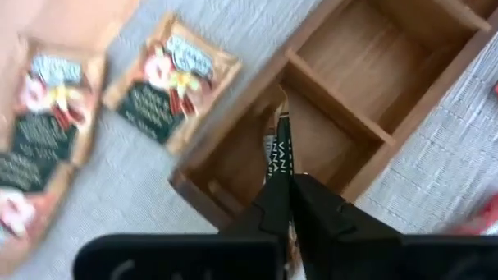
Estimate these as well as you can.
Does the extended centerline of the gripper come within 2.7 centimeters of the tea sachet at (279, 149)? True or false?
True
How far does the wooden tray at (373, 132) sit from the gripper fingertips? Roughly is fine.
6 centimeters
Looking at this photo, what's the depth of the tea sachet at (279, 149)? Roughly is fine.
11 centimeters
